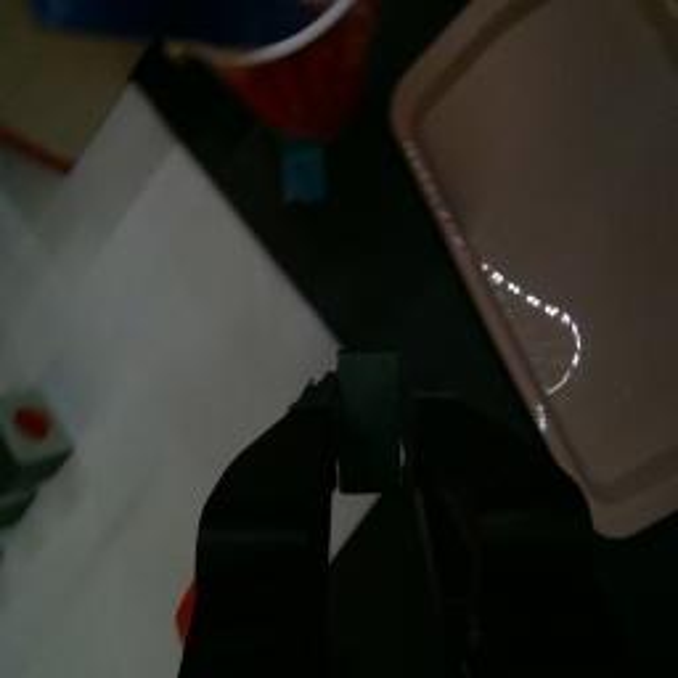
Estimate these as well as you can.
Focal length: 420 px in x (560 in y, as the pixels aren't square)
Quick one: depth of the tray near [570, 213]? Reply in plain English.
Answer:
The tray near [570, 213] has a depth from the camera of 22.0 cm.
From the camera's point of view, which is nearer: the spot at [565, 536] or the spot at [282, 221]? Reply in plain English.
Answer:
Between the spot at [565, 536] and the spot at [282, 221], the lens is nearest to the spot at [565, 536].
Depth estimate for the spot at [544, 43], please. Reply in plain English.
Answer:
The camera's distance to the spot at [544, 43] comes out to 22.5 cm.
